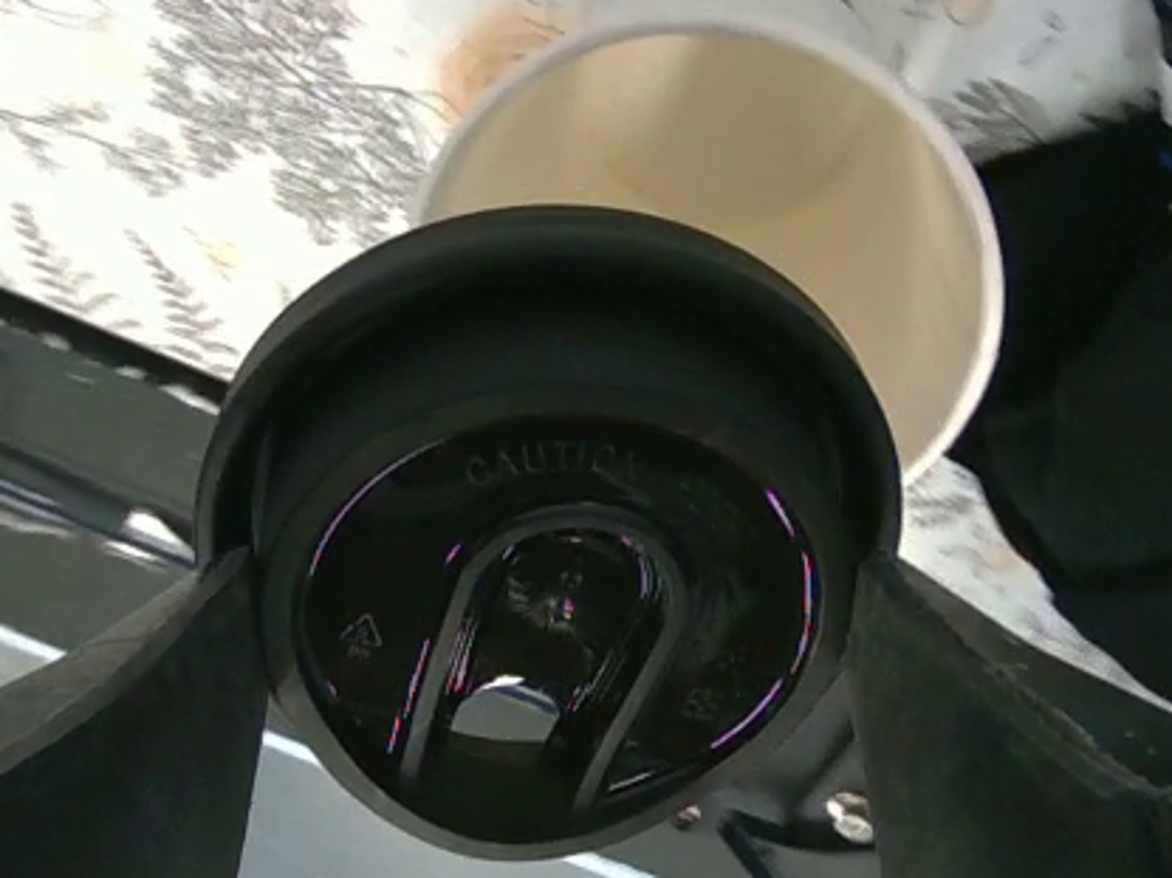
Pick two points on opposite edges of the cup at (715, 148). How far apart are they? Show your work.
Actual span ≈ 7.3 cm
Opposite edges: (537, 54), (1001, 300)
Apparent span = √((1001 − 537)² + (300 − 54)²) = 525 px
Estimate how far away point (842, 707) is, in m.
0.368
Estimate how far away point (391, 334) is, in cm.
13.3
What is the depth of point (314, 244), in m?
0.312
